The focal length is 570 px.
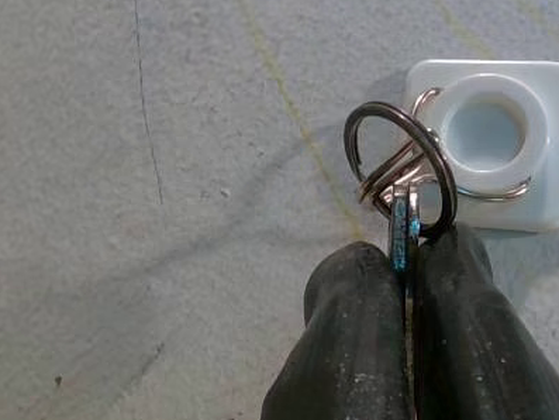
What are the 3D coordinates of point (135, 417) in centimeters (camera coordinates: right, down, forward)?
(-3.7, 5.4, 15.0)

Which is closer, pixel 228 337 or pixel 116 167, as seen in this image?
pixel 228 337

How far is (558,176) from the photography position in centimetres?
12.1

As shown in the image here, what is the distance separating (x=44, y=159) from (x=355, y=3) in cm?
10.2

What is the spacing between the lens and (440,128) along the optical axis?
0.127 meters

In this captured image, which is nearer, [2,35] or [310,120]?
[310,120]

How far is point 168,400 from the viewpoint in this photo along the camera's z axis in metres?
0.148

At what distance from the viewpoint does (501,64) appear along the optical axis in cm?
13.1

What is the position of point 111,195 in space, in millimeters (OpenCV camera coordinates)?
(-47, -4, 167)

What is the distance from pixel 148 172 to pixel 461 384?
122 mm

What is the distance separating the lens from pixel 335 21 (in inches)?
6.07

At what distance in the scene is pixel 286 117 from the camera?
0.504 ft

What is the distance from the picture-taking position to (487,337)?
6.5cm

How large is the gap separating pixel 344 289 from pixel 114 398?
9.9 cm

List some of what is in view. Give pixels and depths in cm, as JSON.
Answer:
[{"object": "key", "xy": [402, 229], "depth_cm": 10.3}, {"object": "white hook", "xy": [499, 144], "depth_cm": 12.4}]

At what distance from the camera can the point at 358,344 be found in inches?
2.63

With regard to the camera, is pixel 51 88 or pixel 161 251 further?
pixel 51 88
